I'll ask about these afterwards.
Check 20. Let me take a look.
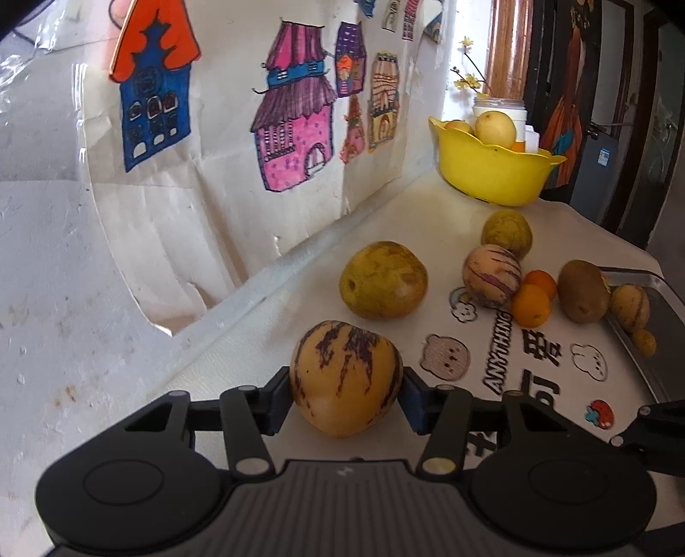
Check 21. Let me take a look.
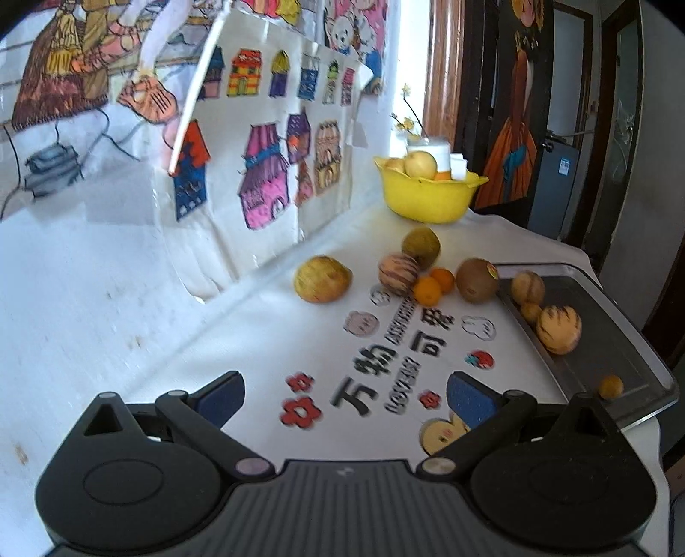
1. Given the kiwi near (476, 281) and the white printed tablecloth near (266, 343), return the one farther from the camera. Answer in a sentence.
Between the white printed tablecloth near (266, 343) and the kiwi near (476, 281), the one that lies farther from the camera is the kiwi.
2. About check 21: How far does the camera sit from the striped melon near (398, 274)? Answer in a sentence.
Along the camera's viewing axis, the striped melon near (398, 274) is 34.6 cm out.
